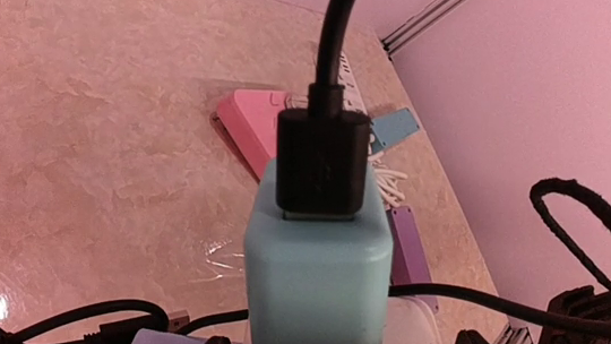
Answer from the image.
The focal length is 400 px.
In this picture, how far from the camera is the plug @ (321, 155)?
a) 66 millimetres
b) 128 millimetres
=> a)
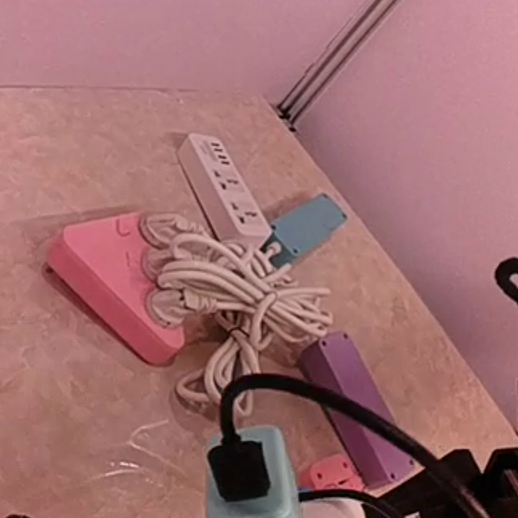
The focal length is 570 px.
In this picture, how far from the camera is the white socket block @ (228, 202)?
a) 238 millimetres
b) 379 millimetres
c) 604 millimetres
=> c)
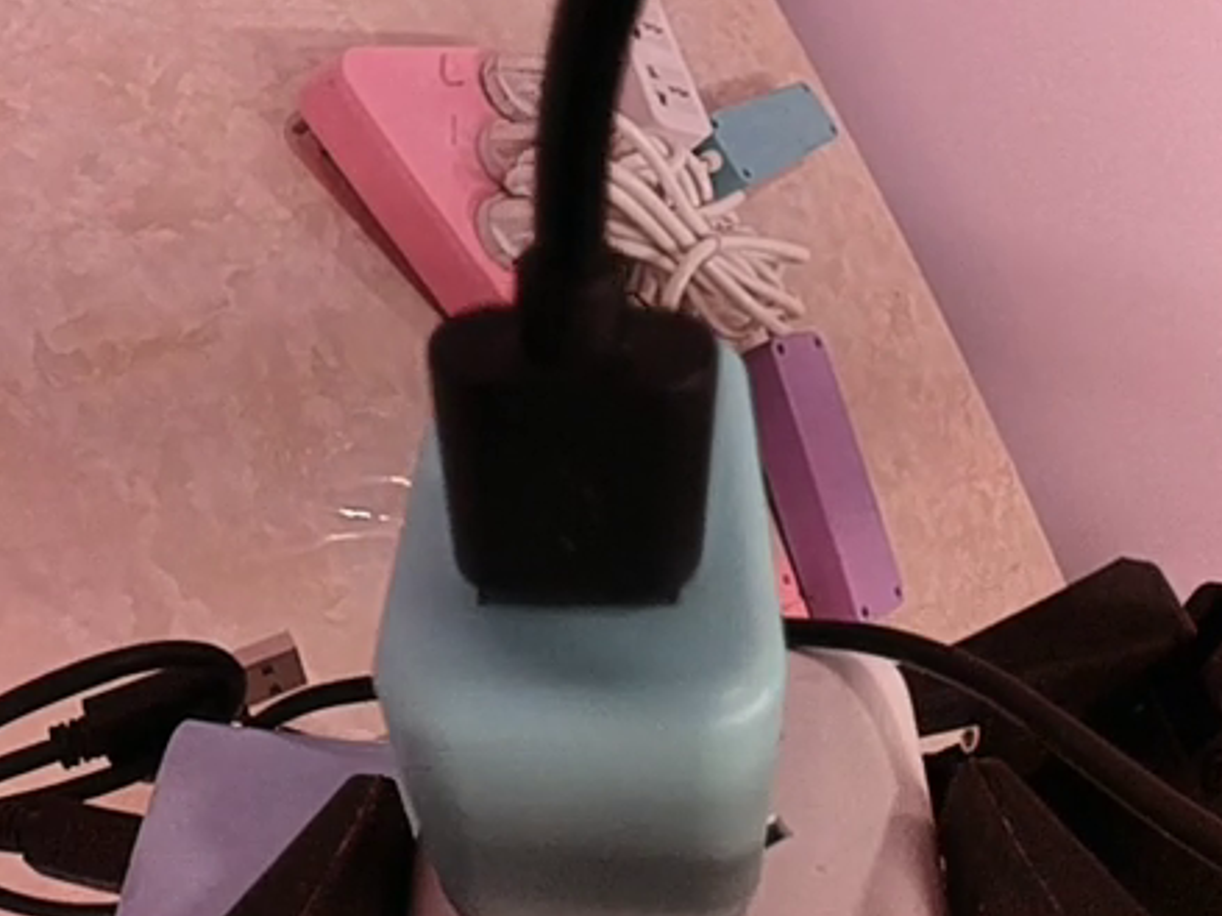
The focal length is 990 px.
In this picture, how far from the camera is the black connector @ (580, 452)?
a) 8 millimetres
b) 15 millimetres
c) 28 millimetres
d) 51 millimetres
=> d)
